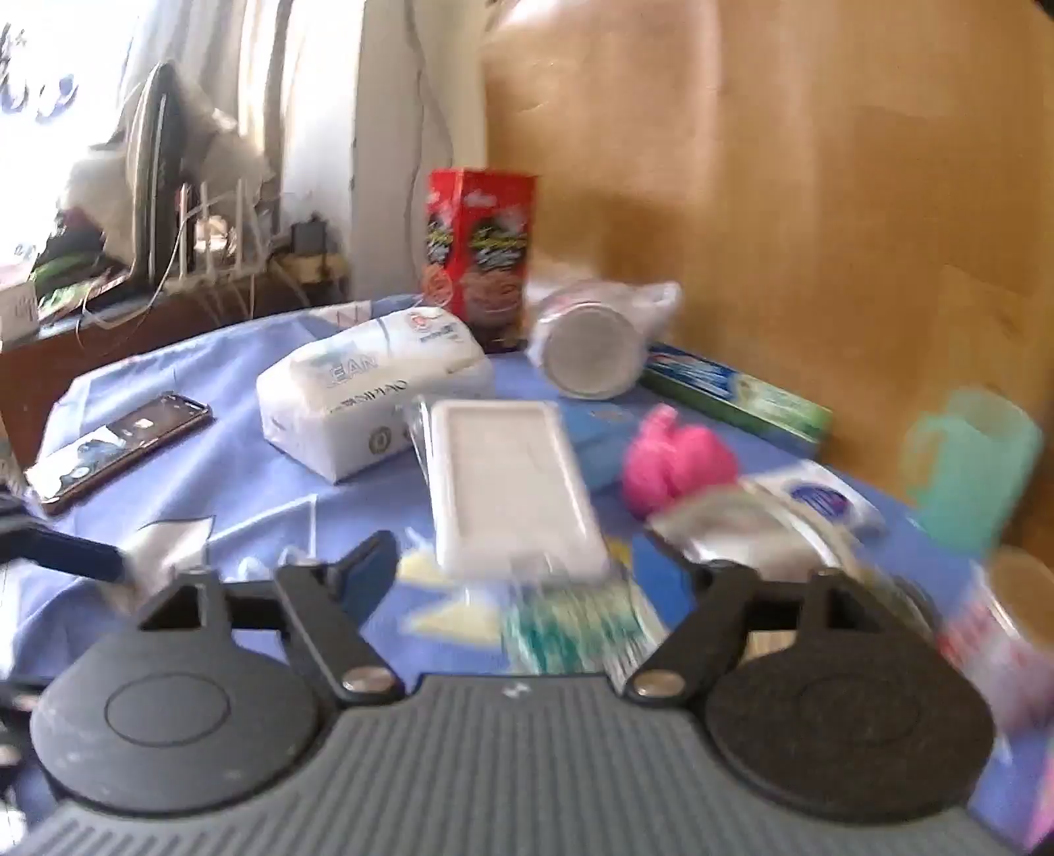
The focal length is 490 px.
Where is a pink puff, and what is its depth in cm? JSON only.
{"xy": [679, 460], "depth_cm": 24.5}
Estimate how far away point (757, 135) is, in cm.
36.0
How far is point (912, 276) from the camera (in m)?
0.294
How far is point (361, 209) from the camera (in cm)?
67.6
